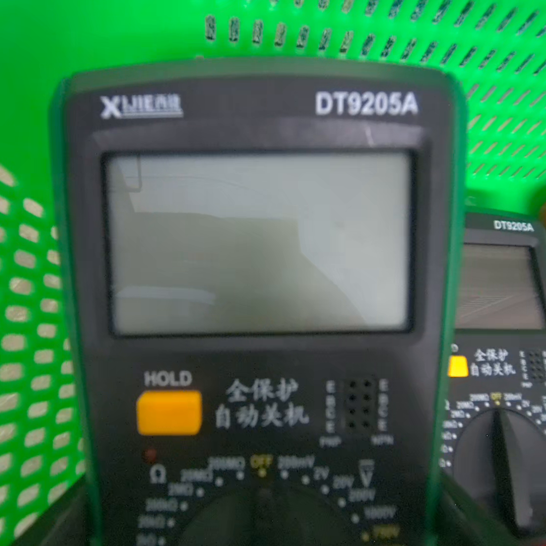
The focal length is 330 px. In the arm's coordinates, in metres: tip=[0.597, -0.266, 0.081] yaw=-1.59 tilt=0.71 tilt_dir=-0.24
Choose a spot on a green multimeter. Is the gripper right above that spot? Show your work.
Green multimeter: pixel (260, 245)
Where the gripper would land: (270, 474)
Error right in the picture ≈ -0.009 m
Error up in the picture ≈ 0.050 m
Picture right, in the arm's axes = (cos(yaw), sin(yaw)) = (cos(-1.59), sin(-1.59)) = (-0.019, -1.000)
Picture up, in the arm's axes = (-sin(yaw), cos(yaw)) = (1.000, -0.019)
Move = error right × picture right + error up × picture up = -0.009 × (-0.019, -1.000) + 0.050 × (1.000, -0.019) = (0.050, 0.008) m
Target = tip + move = (0.597, -0.266) + (0.050, 0.008) = (0.647, -0.258) m
Distance to move = √(0.050² + 0.008²) = 0.051 m
Lined up (within 0.02 m)? 0.051 ≥ 0.02, so no
